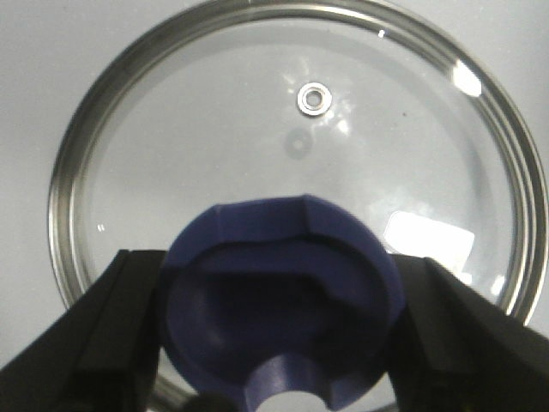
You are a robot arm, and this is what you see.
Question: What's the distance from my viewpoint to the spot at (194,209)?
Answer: 6.5 in

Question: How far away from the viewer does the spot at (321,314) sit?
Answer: 3.4 in

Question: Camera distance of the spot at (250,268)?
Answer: 3.3 in

